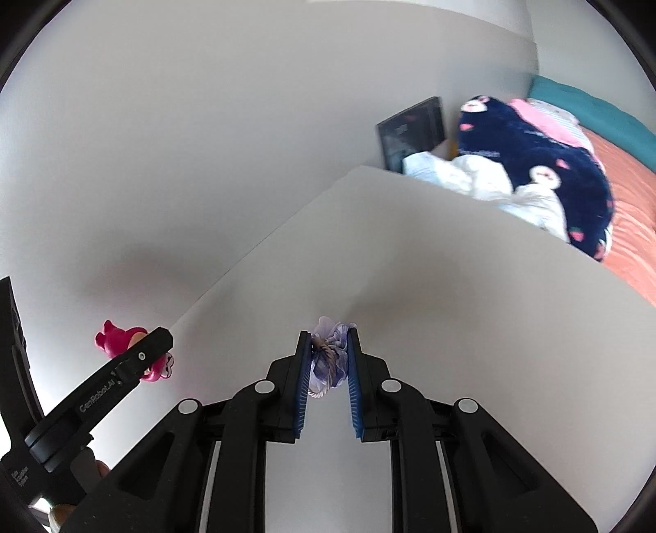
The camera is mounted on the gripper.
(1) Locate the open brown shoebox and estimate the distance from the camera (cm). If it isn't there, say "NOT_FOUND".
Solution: NOT_FOUND
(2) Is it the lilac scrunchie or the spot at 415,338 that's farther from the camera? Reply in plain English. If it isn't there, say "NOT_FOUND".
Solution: That's the spot at 415,338.
